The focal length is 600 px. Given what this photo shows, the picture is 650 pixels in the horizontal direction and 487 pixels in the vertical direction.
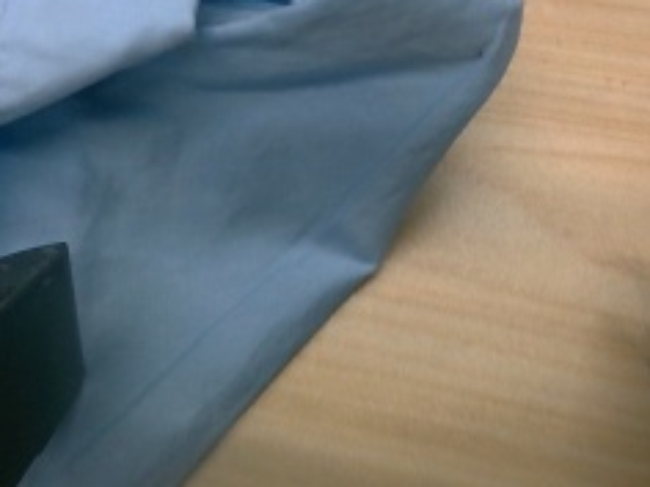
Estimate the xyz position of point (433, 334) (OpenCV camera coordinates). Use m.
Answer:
(0.018, 0.015, 0.103)

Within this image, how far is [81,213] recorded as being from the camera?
0.098m

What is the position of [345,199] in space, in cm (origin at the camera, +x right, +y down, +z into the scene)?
(0.3, -0.7, 9.7)

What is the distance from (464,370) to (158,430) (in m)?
0.050

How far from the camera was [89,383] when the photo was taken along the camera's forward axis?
88mm

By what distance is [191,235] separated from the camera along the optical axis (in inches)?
3.80

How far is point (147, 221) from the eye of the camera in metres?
0.097

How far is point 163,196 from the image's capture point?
0.323 feet

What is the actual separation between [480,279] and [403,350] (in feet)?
0.063

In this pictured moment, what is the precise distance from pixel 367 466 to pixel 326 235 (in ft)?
0.121

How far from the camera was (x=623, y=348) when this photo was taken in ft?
0.336

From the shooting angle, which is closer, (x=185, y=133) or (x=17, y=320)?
(x=17, y=320)

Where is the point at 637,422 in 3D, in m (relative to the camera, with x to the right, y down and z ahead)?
(0.050, 0.029, 0.098)

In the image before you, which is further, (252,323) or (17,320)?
(252,323)

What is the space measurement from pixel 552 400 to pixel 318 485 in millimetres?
40

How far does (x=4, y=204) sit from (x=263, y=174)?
0.144 feet

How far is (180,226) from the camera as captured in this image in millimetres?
97

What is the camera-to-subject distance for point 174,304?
9.2cm

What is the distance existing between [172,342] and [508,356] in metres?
0.055

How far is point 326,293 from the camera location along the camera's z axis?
9.2 centimetres
